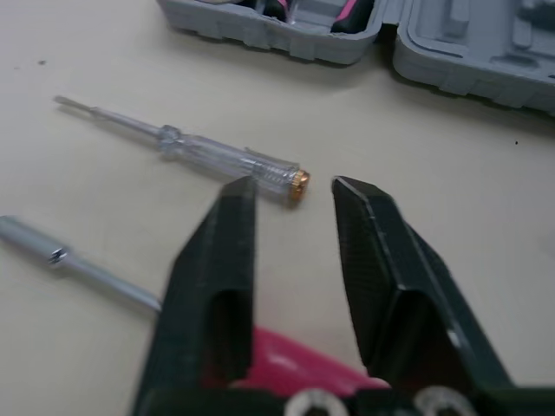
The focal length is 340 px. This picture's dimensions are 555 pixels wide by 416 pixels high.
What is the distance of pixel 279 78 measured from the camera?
0.590ft

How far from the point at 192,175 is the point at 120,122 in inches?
2.09

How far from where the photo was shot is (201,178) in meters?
0.154

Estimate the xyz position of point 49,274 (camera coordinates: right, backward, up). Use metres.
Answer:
(-0.089, -0.132, -0.026)

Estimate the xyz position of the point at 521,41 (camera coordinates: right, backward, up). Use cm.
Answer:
(12.6, -17.4, 8.6)

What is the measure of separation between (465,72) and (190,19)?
0.156 meters

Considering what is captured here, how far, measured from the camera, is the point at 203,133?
6.55 inches

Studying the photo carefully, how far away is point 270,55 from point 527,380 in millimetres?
184

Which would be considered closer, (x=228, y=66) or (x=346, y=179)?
(x=346, y=179)

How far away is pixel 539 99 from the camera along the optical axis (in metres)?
0.160

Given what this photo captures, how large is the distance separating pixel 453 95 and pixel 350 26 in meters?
0.065

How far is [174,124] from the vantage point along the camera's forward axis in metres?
0.171

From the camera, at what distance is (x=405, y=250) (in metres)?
0.063

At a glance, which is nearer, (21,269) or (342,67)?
(21,269)

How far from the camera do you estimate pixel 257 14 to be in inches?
7.40

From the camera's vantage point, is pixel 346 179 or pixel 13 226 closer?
pixel 346 179

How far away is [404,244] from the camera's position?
64 mm

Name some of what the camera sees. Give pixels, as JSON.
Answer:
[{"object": "clear-handled screwdriver", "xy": [218, 156]}]
